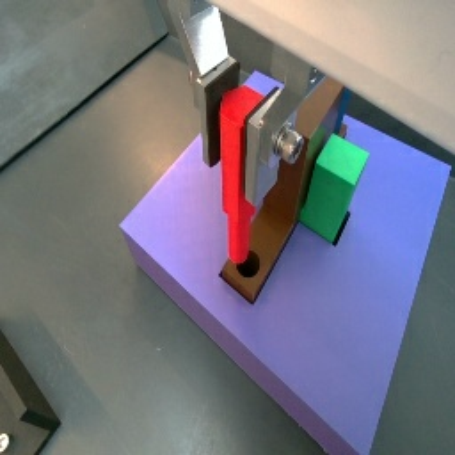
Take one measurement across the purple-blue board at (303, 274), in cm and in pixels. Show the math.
Actual size ≈ 24.2 cm
Edge pixels: (123, 223), (410, 305)
Size in the image = sqrt((410 - 123)^2 + (305 - 223)^2) = 298 px
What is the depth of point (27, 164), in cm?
37.3
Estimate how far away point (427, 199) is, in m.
0.252
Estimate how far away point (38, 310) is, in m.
0.276
